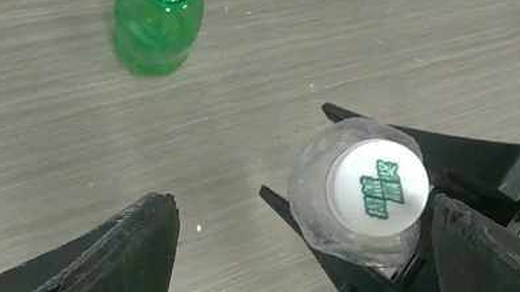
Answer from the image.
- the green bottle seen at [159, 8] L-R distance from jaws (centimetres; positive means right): -9
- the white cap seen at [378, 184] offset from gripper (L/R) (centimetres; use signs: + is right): 2
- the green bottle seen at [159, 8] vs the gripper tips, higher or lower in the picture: higher
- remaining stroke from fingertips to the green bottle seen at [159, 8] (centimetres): 20
